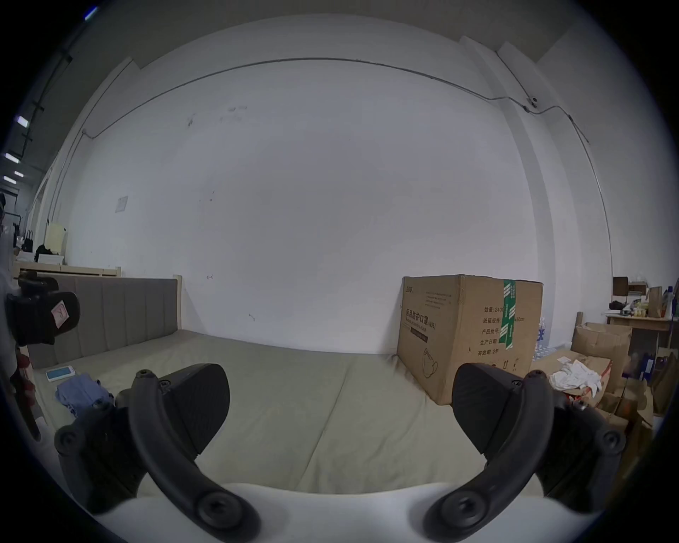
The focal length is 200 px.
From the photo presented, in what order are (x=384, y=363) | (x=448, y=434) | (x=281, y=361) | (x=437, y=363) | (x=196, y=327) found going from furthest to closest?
(x=196, y=327) → (x=384, y=363) → (x=281, y=361) → (x=437, y=363) → (x=448, y=434)

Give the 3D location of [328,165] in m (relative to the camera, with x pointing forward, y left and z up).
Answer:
(1.233, 0.074, 0.716)

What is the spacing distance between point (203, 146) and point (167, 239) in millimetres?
823

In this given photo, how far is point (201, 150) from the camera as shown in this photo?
1207 mm

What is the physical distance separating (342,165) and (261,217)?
2.097ft

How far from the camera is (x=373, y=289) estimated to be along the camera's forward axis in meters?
1.21

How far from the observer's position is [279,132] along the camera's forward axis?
1234mm

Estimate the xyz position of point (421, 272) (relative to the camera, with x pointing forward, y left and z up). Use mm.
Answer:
(1224, -530, -3)

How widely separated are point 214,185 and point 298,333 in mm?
1211

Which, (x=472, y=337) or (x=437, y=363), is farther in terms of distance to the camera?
(x=437, y=363)

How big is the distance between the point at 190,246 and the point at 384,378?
148.0 centimetres

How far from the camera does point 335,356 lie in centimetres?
109.9

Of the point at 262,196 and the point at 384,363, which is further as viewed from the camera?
the point at 262,196

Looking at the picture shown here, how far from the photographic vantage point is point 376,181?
48.77 inches

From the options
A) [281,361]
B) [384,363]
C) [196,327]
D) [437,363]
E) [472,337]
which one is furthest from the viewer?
[196,327]

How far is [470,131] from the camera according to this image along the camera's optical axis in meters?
1.30

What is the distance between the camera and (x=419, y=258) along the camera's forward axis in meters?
1.23

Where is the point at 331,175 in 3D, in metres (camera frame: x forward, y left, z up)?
(1.231, 0.049, 0.639)

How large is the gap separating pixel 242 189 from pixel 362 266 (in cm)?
96.9

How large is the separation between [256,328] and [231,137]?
1.48 meters

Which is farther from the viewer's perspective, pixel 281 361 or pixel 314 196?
pixel 314 196

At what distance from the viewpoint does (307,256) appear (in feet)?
3.95

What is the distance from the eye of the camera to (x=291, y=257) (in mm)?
1201
